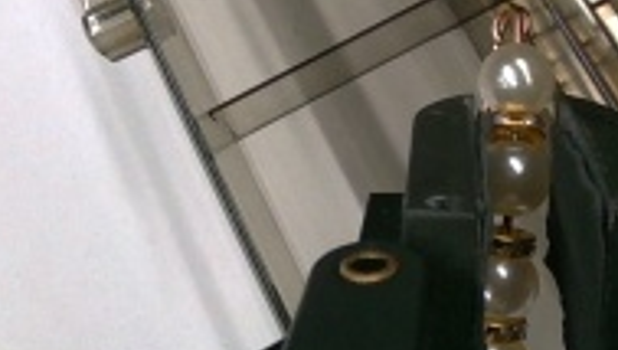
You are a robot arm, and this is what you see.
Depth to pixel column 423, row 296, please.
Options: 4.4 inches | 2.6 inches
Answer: 2.6 inches
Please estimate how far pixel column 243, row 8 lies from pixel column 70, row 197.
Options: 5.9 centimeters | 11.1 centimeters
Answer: 5.9 centimeters
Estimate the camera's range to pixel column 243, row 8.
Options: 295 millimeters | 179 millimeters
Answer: 179 millimeters
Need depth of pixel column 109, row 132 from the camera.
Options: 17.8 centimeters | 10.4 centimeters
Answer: 17.8 centimeters
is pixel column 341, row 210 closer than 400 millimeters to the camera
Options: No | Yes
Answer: Yes
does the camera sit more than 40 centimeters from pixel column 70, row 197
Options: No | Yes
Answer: No
